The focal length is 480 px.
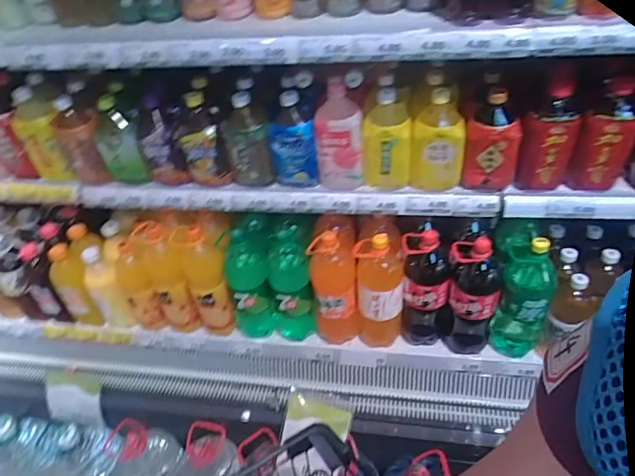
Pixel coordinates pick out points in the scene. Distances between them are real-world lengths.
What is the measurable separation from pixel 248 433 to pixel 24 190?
77.9 cm

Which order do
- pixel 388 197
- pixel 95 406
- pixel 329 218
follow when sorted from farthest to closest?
1. pixel 95 406
2. pixel 329 218
3. pixel 388 197

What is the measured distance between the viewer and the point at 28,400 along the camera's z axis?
4.199ft

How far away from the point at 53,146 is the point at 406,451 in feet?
3.341

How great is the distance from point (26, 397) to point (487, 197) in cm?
126.1

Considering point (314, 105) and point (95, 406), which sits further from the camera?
point (95, 406)

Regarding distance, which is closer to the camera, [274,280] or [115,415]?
[274,280]

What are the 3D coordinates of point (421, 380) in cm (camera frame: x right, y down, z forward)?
(24.6, 33.7, 113.6)

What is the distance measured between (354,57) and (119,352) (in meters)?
1.006

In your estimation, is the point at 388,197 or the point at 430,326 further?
the point at 430,326

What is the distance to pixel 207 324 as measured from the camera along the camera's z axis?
121.0cm

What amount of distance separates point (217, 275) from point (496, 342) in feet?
2.206

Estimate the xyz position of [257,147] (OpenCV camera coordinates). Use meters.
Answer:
(-0.118, -0.179, 0.945)

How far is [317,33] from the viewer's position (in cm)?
77.3

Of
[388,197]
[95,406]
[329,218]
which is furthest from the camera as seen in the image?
[95,406]

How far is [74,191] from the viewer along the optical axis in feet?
3.596

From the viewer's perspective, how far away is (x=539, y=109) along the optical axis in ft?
2.632

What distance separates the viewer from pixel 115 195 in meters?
1.082

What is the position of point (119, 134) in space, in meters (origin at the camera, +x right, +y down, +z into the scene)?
(-0.414, -0.216, 1.004)

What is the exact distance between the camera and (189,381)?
3.975 ft

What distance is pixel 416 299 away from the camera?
104.8 centimetres

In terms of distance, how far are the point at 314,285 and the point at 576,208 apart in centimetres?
54.9

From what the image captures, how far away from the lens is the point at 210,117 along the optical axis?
0.982 meters
